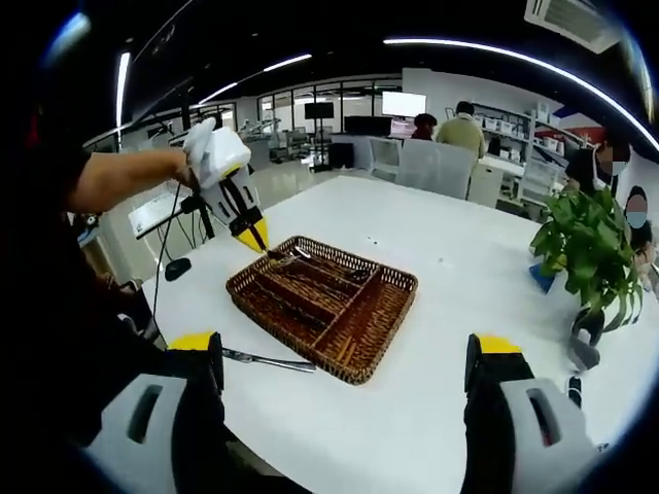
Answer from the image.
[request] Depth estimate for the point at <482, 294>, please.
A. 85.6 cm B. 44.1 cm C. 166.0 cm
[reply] B.
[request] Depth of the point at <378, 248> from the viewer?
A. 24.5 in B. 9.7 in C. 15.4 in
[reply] A.
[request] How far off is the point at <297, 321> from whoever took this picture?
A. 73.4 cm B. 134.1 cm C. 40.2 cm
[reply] C.
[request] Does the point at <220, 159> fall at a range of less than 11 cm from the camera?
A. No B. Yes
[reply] A.
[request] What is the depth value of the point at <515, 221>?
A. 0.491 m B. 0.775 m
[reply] B.
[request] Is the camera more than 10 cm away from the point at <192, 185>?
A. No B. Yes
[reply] B.
